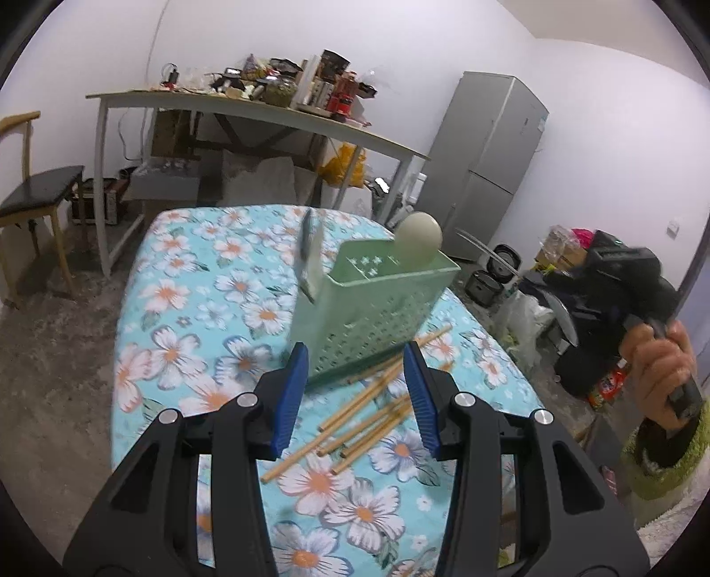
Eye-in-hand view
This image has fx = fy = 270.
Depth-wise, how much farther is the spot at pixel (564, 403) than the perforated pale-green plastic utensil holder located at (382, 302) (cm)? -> 91.5
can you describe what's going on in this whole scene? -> a room with white walls has a table up front covered in a floral cloth, with a holey container of utensils and some loose wooden sticks on it. behind it there's a cluttered long table, a chair on the left and a tall grey cabinet. a person's hand on the right is holding a black device, and two gripper fingers reach in from the bottom.
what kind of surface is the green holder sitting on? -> a table with a flowery blue cloth
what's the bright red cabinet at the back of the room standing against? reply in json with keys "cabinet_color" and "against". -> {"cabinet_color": "grey, not bright red", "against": "a white wall"}
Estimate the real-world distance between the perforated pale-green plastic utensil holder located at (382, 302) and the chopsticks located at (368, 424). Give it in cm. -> 12.8
